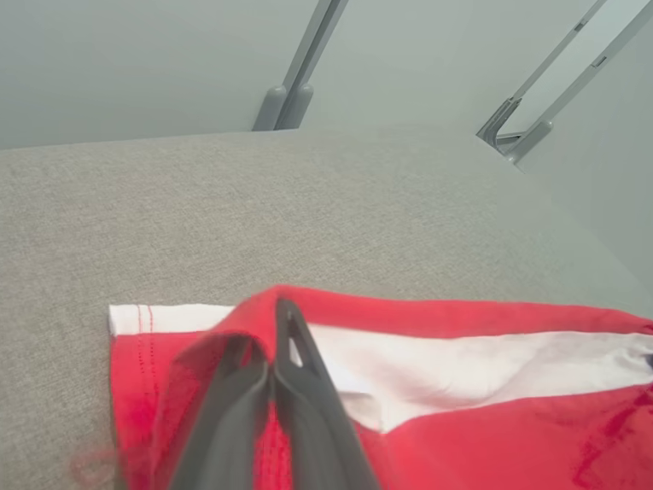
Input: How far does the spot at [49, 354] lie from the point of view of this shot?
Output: 16.7 centimetres
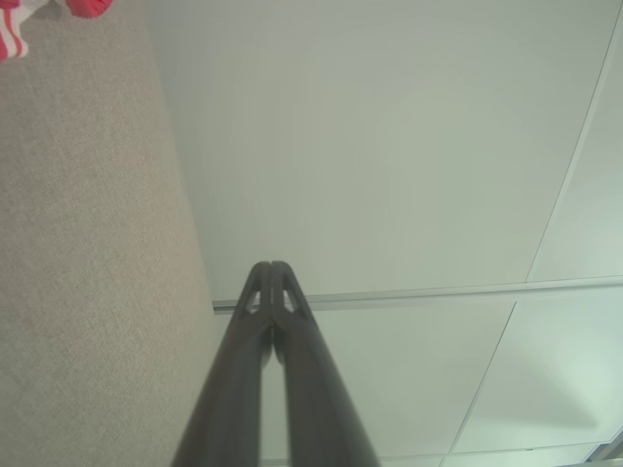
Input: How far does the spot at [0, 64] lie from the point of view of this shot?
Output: 13.5 centimetres
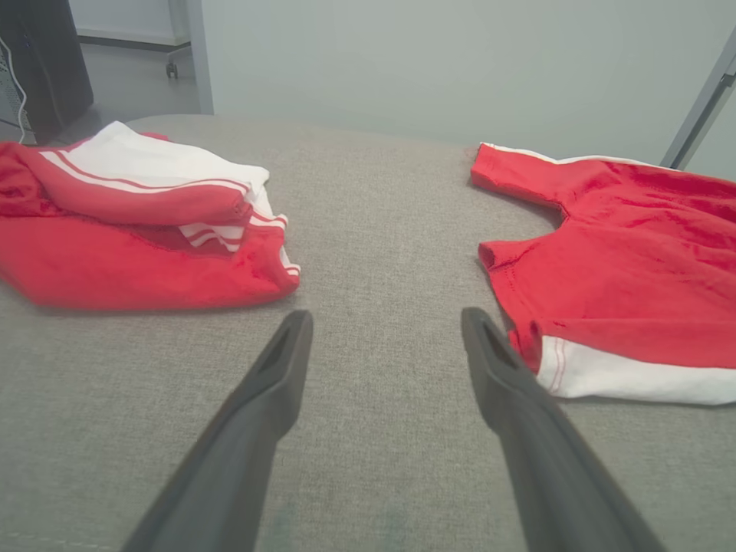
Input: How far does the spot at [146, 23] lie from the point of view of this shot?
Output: 209.8 centimetres
